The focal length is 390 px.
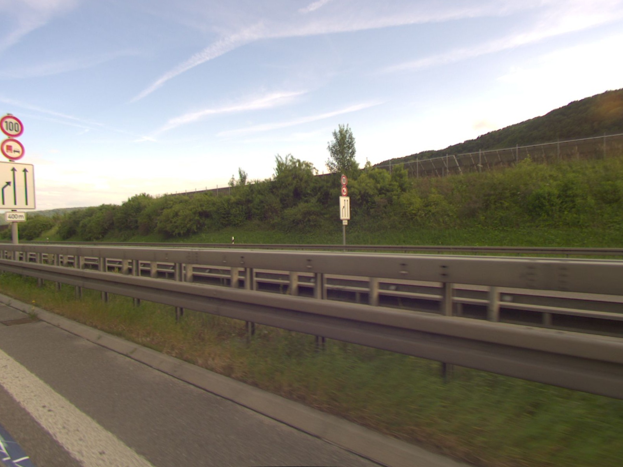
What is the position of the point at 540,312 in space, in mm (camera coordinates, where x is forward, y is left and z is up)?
(3782, -2172, -727)

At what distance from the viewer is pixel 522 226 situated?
2366 cm

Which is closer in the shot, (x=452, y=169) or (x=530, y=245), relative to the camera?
(x=530, y=245)

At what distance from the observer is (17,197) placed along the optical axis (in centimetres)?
1317

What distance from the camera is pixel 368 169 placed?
3466 centimetres

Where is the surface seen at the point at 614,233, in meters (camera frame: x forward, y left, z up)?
(20.59, -15.58, 0.01)

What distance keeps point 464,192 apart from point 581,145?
338 inches

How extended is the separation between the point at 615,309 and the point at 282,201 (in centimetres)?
3605

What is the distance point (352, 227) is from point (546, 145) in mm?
15244

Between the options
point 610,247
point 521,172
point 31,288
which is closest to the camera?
point 31,288

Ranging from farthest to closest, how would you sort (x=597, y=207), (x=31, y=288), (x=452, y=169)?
(x=452, y=169)
(x=597, y=207)
(x=31, y=288)

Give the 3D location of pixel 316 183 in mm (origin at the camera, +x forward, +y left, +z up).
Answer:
(36574, -454, 4627)

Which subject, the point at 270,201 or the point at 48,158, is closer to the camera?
the point at 48,158

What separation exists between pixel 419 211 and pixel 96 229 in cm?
5140

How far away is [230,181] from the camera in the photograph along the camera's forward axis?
48.2 meters

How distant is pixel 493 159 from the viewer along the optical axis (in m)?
32.1

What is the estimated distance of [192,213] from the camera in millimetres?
42859

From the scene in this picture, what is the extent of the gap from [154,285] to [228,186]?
3856 cm

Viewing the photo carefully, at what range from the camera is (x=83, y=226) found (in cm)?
6185

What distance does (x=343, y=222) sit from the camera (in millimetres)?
28165

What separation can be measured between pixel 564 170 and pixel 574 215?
5.07m

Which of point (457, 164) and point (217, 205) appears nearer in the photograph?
point (457, 164)

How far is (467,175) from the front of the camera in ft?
101
